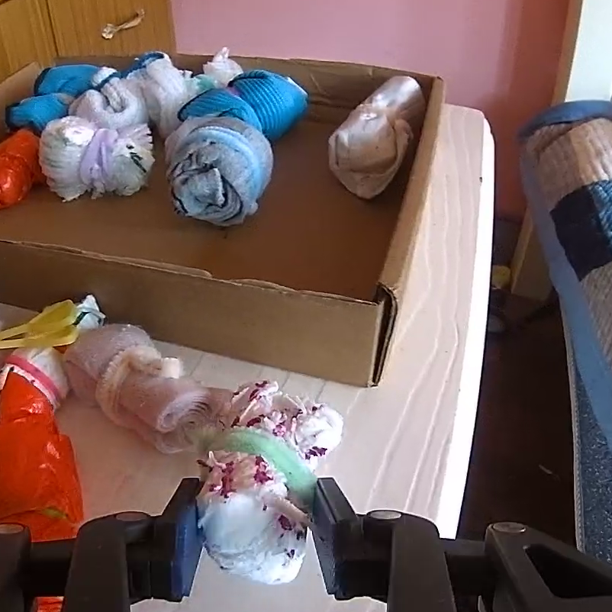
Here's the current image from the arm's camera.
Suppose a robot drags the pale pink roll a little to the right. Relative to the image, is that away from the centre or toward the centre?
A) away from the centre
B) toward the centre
B

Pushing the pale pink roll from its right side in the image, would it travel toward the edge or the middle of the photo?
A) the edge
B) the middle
A

